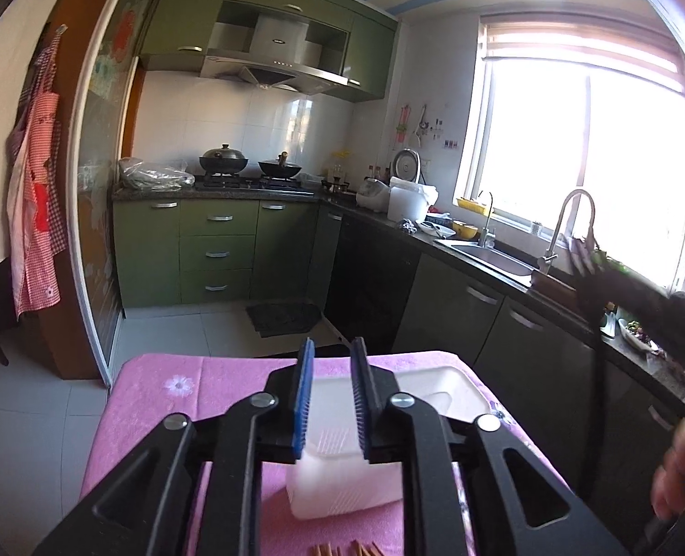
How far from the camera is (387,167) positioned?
6.415 ft

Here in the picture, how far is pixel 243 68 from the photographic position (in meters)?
1.355

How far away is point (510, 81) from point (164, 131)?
2.277 meters

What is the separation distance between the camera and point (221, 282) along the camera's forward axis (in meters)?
1.650

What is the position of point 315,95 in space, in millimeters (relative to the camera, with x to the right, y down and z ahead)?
(-201, -1484, 1940)

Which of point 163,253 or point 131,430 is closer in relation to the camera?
point 131,430

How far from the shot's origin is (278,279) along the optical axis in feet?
6.117

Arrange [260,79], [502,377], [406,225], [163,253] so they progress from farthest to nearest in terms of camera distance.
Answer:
[260,79], [163,253], [406,225], [502,377]

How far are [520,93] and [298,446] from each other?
1.900 m

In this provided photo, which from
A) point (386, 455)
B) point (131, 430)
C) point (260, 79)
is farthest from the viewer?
point (260, 79)

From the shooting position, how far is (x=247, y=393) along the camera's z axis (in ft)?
1.121

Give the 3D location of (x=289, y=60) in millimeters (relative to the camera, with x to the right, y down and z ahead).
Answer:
(-334, -1441, 1434)

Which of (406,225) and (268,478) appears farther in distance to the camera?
(406,225)

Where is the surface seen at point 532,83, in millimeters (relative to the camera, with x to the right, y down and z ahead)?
(1119, -1122, 1056)

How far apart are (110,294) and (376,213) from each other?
5.101 feet

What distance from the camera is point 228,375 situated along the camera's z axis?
364 mm

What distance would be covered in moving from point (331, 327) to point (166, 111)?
190.2 cm

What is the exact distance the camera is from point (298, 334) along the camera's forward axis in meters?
1.696

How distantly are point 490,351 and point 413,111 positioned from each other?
5.474 feet

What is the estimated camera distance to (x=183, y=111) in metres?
1.475

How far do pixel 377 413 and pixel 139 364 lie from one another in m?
0.406

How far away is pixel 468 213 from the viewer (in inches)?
58.63

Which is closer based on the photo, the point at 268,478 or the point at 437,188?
the point at 268,478
